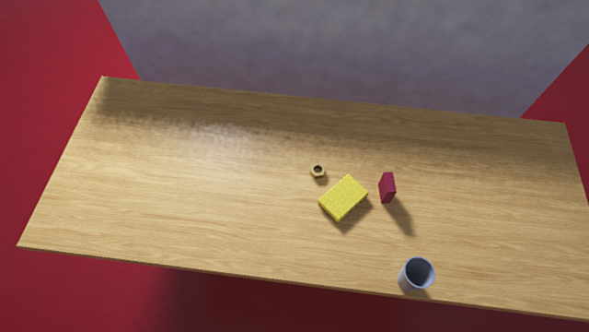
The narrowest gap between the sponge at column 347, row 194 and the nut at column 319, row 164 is 0.044 meters.
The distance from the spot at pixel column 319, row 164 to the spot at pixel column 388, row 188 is 0.197 meters.
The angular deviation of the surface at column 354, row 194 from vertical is 90 degrees.
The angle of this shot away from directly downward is 29 degrees.
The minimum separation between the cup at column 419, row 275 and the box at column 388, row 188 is 0.167 meters.
